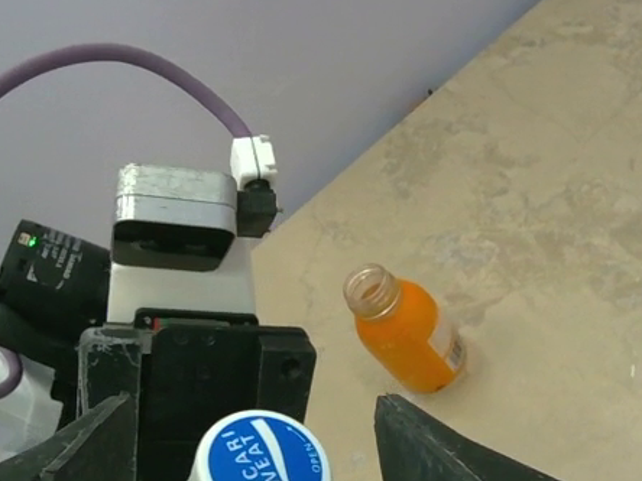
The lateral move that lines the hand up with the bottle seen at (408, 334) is 11.1 centimetres right.
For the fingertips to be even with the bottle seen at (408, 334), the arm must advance 21.7 centimetres.
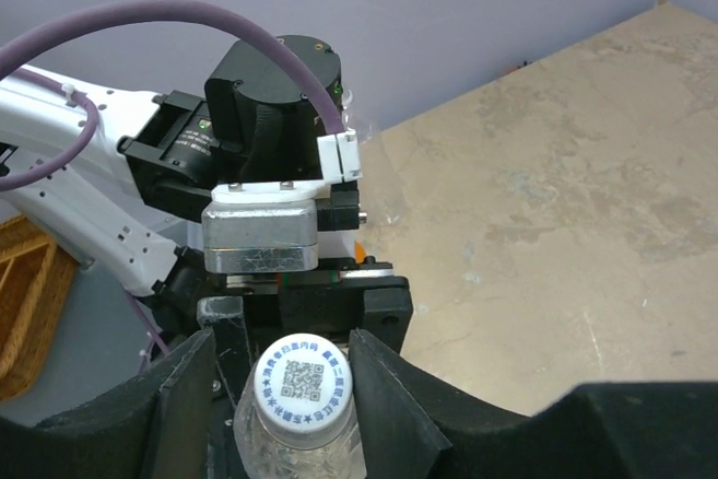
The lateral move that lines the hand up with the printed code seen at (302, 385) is 0.6 centimetres right.
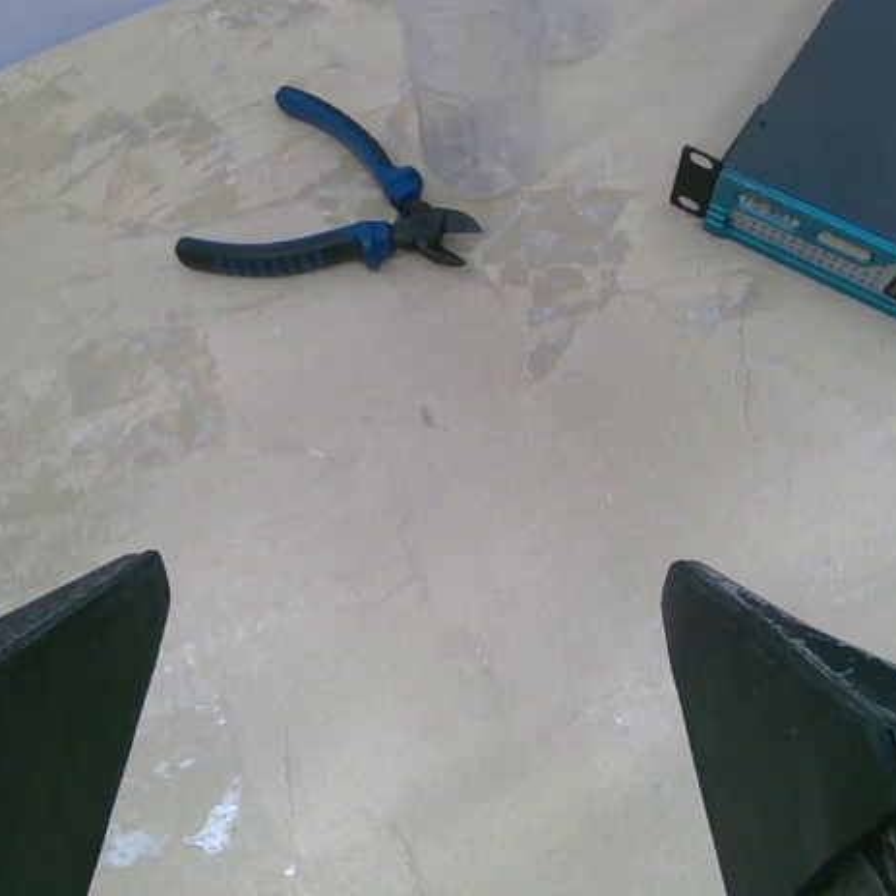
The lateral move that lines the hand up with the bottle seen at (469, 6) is 1.3 centimetres right.
